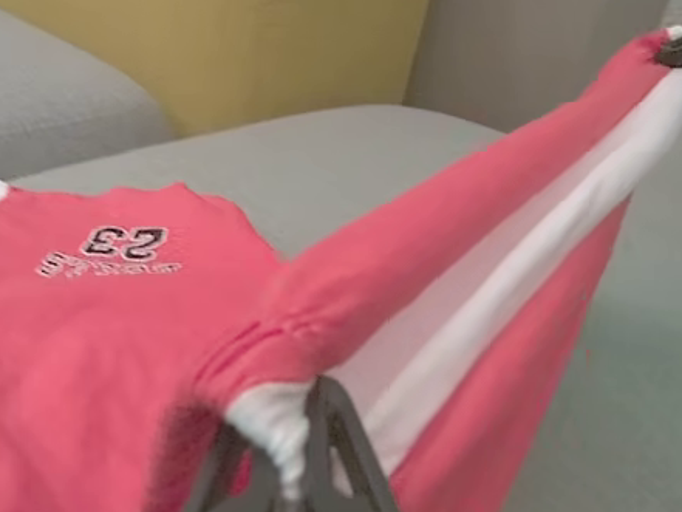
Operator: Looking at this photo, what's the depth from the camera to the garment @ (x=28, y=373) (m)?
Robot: About 0.238 meters.
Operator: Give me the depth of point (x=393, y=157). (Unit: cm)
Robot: The camera is 56.2 centimeters from point (x=393, y=157).
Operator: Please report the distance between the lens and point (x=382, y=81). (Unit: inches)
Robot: It's roughly 34.3 inches from the lens.
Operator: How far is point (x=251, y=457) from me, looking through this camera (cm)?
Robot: The camera is 8.7 centimeters from point (x=251, y=457).
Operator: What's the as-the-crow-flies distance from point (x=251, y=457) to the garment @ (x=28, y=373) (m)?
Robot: I get 0.178 meters.
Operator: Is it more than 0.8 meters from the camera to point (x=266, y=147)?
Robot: No.
